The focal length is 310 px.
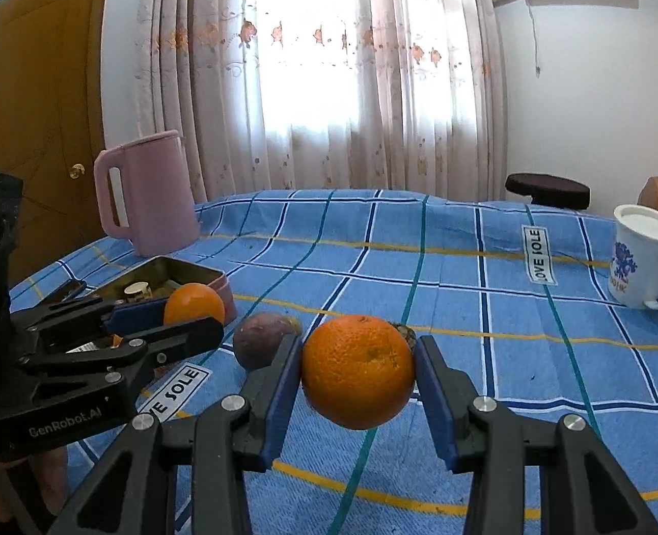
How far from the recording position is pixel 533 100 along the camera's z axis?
1.785 meters

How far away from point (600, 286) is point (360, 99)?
4.502 ft

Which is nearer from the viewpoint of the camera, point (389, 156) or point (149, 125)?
point (149, 125)

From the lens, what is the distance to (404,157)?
5.215 feet

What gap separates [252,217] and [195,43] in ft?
2.997

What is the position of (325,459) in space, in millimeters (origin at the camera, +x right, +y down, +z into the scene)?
(-4, 114, 162)

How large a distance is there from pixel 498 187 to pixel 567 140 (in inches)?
28.00

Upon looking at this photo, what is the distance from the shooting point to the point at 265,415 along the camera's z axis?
0.075 meters

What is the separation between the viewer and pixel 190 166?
104.0 cm

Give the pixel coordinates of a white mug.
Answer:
[643, 263]

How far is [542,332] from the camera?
226 mm

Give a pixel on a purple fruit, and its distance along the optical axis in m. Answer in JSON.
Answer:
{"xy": [261, 345], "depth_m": 0.212}

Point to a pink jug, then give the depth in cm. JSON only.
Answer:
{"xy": [149, 197], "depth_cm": 47.6}

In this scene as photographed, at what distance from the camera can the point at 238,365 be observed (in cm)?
24.6

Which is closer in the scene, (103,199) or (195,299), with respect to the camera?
(195,299)

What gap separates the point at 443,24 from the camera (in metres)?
1.442

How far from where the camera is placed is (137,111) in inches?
32.77

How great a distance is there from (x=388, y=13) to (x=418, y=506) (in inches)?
71.52

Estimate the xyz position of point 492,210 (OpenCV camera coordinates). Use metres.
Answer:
(0.220, -0.077, 0.379)

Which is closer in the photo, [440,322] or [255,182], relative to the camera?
[440,322]
